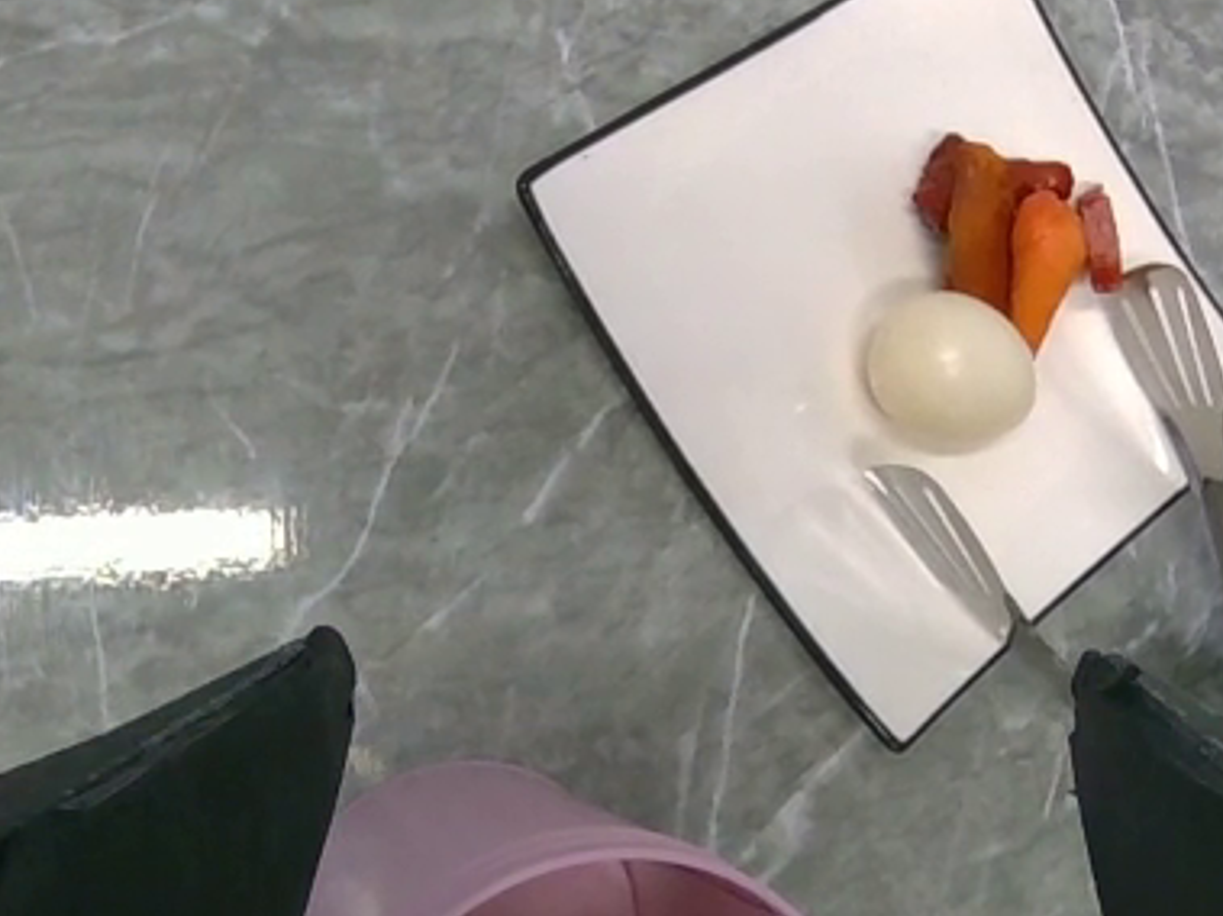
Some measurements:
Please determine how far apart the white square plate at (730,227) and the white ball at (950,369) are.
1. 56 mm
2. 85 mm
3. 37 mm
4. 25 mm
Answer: 2.
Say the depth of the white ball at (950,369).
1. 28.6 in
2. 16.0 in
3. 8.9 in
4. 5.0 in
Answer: 2.
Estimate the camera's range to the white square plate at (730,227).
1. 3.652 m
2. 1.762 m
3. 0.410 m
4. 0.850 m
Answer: 3.
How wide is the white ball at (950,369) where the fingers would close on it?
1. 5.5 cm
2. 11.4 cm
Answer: 1.
